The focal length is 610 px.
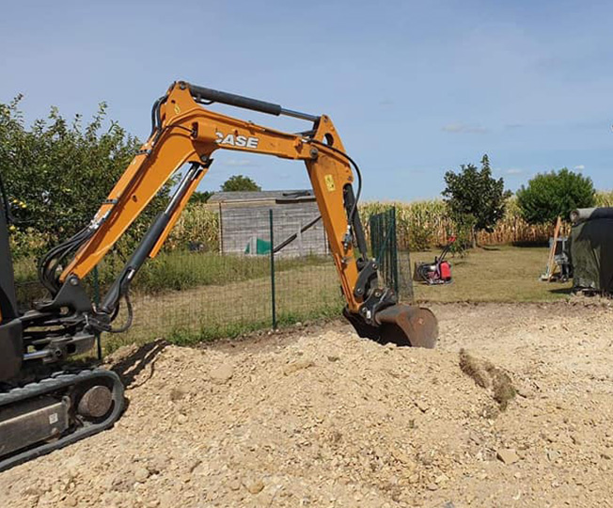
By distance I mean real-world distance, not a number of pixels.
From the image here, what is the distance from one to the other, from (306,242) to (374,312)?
16.1 meters

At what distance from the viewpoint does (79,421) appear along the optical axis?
17.9 ft

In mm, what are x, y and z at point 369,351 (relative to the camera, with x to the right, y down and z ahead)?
(685, 1051, 6582)

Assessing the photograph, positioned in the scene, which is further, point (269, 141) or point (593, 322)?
point (593, 322)

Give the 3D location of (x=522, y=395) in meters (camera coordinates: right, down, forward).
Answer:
(2.16, 1.42, 6.10)

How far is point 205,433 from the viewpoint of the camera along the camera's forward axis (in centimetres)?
546

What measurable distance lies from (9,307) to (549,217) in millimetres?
31567

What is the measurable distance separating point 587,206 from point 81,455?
32.1 meters

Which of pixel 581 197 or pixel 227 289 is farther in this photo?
pixel 581 197

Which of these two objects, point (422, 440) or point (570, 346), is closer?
point (422, 440)

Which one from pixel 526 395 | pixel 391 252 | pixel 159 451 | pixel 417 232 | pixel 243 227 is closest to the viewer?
pixel 159 451

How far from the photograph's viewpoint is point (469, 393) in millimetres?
6000

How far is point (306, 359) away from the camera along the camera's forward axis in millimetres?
6352

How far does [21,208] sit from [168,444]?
23.6 ft

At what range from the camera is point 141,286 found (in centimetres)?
1279

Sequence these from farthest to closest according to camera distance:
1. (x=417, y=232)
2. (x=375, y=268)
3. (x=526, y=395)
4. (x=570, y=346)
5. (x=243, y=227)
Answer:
(x=417, y=232) → (x=243, y=227) → (x=570, y=346) → (x=375, y=268) → (x=526, y=395)

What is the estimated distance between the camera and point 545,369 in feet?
24.1

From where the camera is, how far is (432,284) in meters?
16.8

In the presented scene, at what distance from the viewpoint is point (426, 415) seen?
5.50 metres

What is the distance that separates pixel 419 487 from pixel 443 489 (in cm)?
17

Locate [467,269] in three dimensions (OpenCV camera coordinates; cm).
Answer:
(559, 54, 2114)

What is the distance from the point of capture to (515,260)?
970 inches

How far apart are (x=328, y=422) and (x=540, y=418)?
77.0 inches
